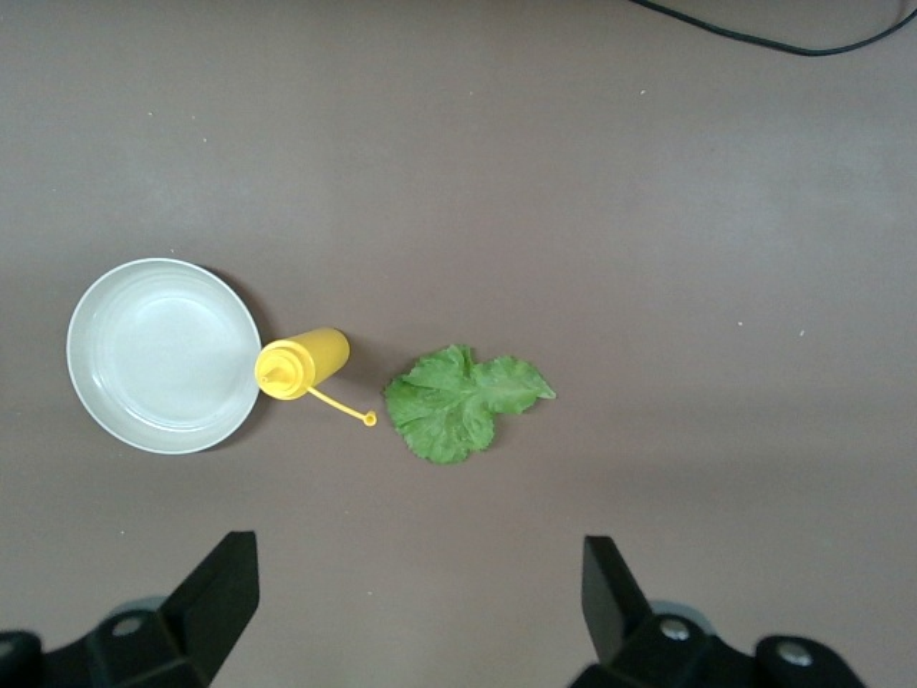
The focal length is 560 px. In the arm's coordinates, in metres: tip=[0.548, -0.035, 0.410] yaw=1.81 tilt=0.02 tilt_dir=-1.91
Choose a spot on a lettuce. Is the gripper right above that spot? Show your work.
Lettuce: pixel (462, 402)
Going straight down, the gripper lands at: (455, 365)
Gap right in the image: about 0.006 m
Gap up in the image: about -0.038 m
Image right, in the arm's axes = (cos(yaw), sin(yaw)) = (cos(1.81), sin(1.81)) = (-0.237, 0.972)
Image up, in the arm's axes = (-sin(yaw), cos(yaw)) = (-0.972, -0.237)
Move = gap right * image right + gap up * image up = 0.006 * (-0.237, 0.972) + (-0.038) * (-0.972, -0.237) = (0.036, 0.015) m
Goal = tip + move = (0.548, -0.035) + (0.036, 0.015) = (0.584, -0.020) m
Distance to move = sqrt(0.036^2 + 0.015^2) = 0.039 m
Lined up (within 0.02 m)? 0.039 >= 0.02, so no
